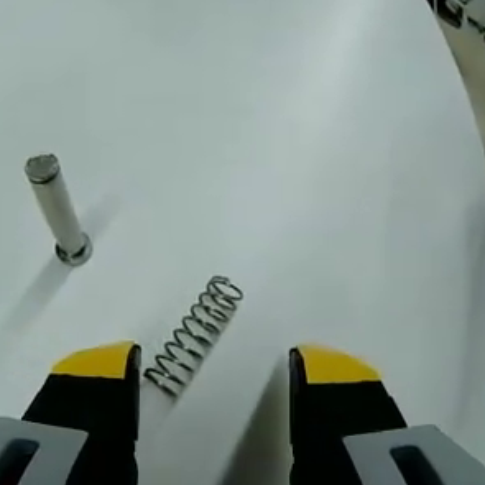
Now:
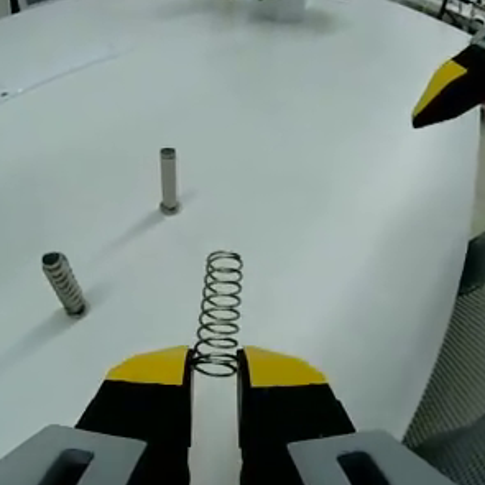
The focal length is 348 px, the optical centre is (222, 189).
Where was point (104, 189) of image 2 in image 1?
out of view
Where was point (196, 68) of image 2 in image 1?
[92, 1]
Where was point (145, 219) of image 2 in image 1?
[41, 275]
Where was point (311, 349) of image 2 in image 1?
hidden
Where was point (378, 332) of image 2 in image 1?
[438, 387]
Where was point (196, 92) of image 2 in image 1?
[94, 33]
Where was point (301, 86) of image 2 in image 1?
[238, 11]
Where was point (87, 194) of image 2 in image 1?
out of view
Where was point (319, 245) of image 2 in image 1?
[335, 269]
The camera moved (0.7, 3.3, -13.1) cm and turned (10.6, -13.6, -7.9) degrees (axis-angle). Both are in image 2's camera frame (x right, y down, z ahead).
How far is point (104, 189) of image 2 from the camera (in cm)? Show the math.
Same point in image 1: out of view, so can't triangulate
Estimated depth ≈ 29.6 cm
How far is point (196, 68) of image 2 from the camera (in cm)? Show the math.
Same point in image 1: (92, 1)
Lens distortion: too large to triangulate
Estimated depth ≈ 50.5 cm
